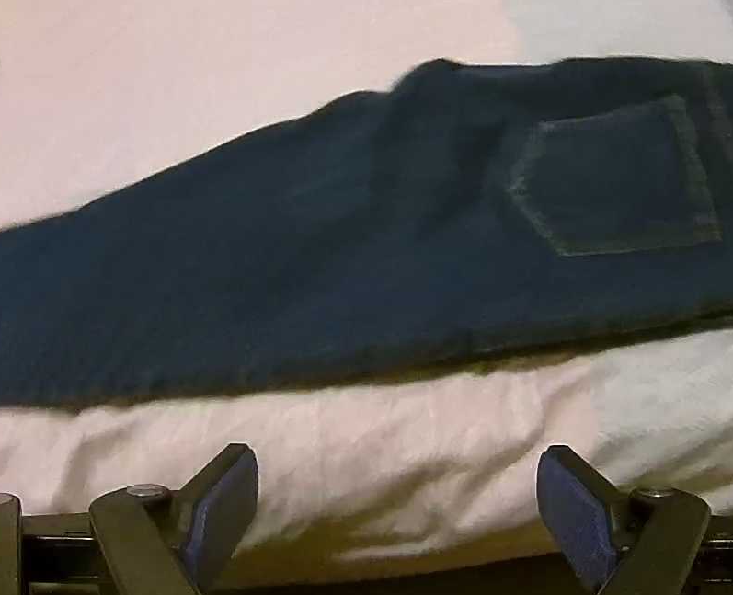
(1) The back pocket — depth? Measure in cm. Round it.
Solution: 43 cm.
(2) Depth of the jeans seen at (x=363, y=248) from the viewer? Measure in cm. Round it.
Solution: Estimated at 44 cm.
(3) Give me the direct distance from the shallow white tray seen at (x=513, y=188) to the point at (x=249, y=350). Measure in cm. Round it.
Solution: This image doesn't seem to have a shallow white tray in it.
